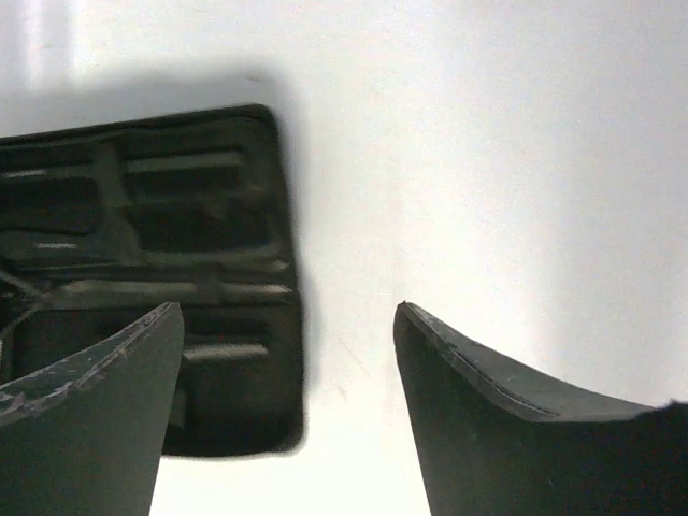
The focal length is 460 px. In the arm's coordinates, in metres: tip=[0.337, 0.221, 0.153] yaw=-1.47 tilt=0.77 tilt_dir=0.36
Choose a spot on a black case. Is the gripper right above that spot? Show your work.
Black case: pixel (132, 210)
Where the gripper would land: (343, 255)
Offset right in the image ≈ -0.131 m
Offset up in the image ≈ 0.027 m
Image right, in the arm's axes = (cos(yaw), sin(yaw)) = (cos(-1.47), sin(-1.47)) = (0.101, -0.995)
Image up, in the arm's axes = (-sin(yaw), cos(yaw)) = (0.995, 0.101)
Move = offset right × image right + offset up × image up = -0.131 × (0.101, -0.995) + 0.027 × (0.995, 0.101) = (0.014, 0.133) m
New position = tip + move = (0.337, 0.221) + (0.014, 0.133) = (0.351, 0.354) m
Length of the move = √(0.014² + 0.133²) = 0.134 m
Lined up (within 0.02 m)? 0.134 ≥ 0.02, so no
